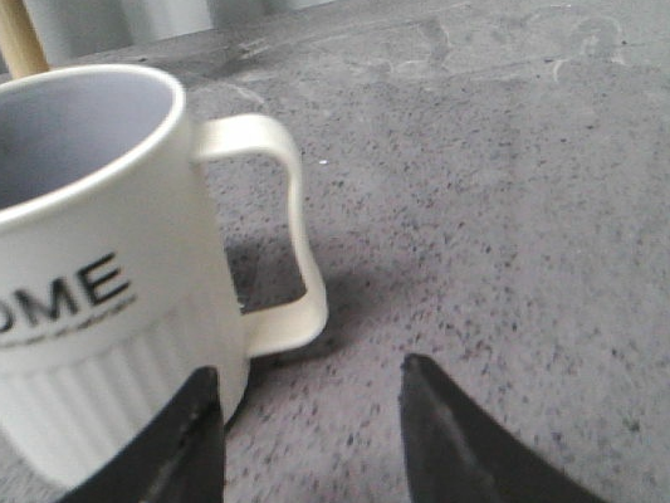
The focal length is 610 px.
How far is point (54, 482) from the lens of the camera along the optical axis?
17.4cm

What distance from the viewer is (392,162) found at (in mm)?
300

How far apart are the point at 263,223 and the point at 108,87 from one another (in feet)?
0.360

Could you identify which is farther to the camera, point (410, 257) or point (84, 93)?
point (410, 257)

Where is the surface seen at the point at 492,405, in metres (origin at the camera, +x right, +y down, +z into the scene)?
(0.045, 0.044, 0.179)

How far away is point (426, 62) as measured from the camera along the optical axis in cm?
39.5

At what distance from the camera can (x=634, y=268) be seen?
215mm

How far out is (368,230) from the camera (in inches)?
10.13

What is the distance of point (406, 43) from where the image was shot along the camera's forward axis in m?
0.429

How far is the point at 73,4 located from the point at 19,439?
427 millimetres

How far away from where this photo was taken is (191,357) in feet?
0.522

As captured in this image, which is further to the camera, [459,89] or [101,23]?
[101,23]

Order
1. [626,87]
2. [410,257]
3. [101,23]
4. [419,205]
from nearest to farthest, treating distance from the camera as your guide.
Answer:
1. [410,257]
2. [419,205]
3. [626,87]
4. [101,23]

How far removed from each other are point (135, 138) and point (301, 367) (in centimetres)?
8.8

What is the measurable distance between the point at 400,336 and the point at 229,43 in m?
0.364

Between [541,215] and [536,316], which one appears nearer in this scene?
[536,316]

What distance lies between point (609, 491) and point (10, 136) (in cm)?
18.2

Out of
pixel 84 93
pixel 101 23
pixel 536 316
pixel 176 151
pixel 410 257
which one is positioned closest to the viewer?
pixel 176 151

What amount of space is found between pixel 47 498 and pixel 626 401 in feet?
0.533

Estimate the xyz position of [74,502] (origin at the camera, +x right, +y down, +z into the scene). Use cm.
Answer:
(-3.0, 2.9, 7.2)

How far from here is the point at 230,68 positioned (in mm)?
444

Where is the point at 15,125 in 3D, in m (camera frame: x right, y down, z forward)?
(-0.089, -0.035, 0.170)

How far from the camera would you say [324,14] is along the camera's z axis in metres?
0.519
